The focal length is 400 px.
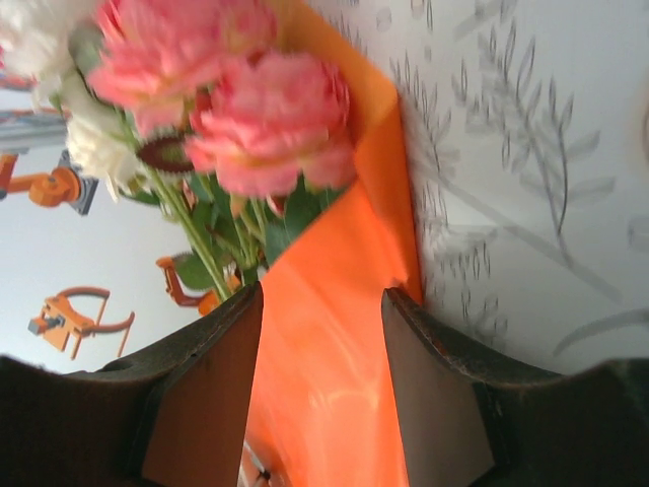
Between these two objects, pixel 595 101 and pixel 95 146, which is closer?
pixel 595 101

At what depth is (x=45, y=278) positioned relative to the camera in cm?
76.3

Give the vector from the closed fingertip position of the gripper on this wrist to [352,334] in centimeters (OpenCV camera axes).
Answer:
(1.3, 2.0, 2.0)

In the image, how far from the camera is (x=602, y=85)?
6.8 cm

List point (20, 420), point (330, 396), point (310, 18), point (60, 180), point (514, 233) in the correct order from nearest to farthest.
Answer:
1. point (20, 420)
2. point (514, 233)
3. point (310, 18)
4. point (330, 396)
5. point (60, 180)

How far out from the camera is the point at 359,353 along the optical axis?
6.72 inches

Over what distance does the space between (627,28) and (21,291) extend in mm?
939

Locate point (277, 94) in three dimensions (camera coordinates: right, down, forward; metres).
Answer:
(-0.016, -0.049, 0.133)

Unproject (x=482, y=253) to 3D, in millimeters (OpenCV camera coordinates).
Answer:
(40, 3, 103)

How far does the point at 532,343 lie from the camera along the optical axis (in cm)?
9.4

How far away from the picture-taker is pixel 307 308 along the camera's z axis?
0.19 metres

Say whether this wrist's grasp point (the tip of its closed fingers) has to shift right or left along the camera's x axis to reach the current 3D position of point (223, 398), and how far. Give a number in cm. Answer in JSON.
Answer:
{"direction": "left", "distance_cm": 2.2}

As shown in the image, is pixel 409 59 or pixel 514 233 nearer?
pixel 514 233

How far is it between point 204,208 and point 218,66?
121 mm

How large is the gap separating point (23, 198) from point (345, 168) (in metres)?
0.82

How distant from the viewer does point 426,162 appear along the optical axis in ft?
0.38

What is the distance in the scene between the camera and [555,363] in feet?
0.29

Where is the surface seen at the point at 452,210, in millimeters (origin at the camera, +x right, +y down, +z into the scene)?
(35, -9, 110)

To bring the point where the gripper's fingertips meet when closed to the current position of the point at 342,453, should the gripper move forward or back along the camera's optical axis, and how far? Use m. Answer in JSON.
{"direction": "forward", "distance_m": 0.064}

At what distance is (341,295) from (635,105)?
0.389 feet

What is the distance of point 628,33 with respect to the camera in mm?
63

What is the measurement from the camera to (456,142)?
102 mm

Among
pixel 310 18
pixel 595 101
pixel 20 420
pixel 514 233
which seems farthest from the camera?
pixel 310 18

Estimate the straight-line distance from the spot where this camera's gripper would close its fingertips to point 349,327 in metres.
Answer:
0.03

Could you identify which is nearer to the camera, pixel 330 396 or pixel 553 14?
pixel 553 14

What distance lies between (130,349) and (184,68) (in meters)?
0.85

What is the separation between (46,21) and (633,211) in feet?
0.65
